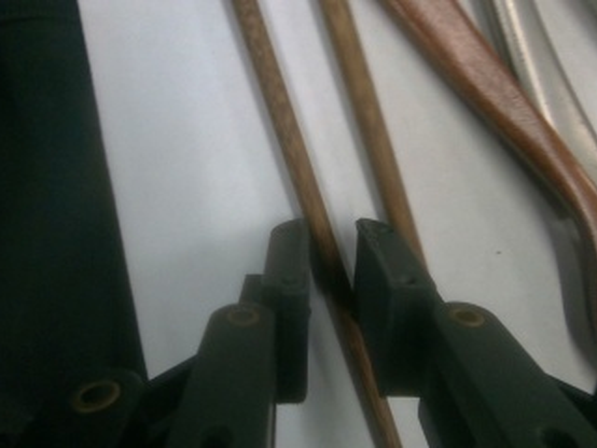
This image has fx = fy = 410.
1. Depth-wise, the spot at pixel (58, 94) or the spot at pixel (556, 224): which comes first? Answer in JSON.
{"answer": "spot at pixel (556, 224)"}
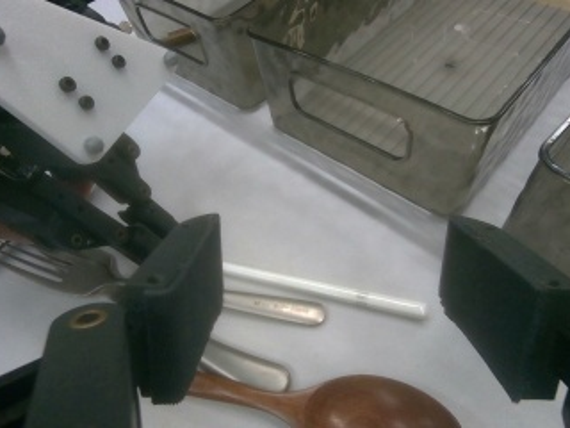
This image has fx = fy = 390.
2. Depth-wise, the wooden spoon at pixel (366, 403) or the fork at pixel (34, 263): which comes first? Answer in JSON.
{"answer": "wooden spoon"}
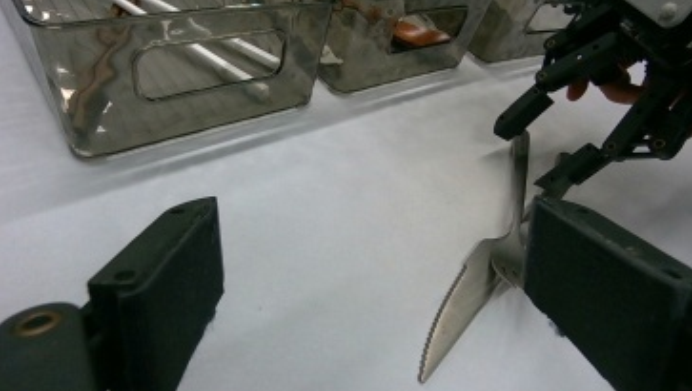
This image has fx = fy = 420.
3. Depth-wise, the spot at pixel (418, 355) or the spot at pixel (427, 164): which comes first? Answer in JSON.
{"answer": "spot at pixel (418, 355)"}
